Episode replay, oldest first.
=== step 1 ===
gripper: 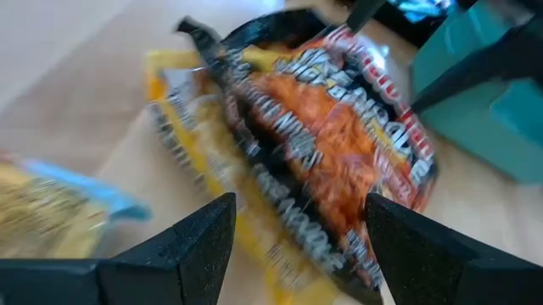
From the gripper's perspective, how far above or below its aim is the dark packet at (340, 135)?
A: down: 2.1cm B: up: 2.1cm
B
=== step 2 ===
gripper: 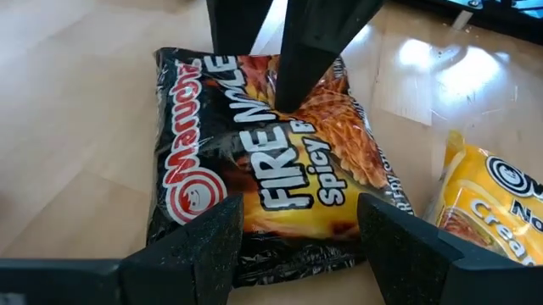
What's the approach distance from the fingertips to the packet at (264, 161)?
1.6cm
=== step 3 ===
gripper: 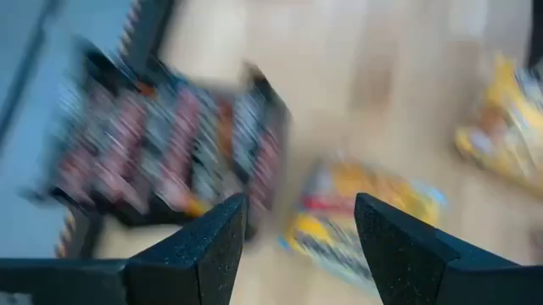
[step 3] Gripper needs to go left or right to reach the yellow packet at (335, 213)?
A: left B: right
B
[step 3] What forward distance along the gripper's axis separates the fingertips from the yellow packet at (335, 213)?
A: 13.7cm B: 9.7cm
A
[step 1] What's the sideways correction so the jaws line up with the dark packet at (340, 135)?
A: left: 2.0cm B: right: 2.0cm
B
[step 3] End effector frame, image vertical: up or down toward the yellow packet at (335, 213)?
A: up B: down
B
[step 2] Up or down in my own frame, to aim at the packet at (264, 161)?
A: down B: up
B
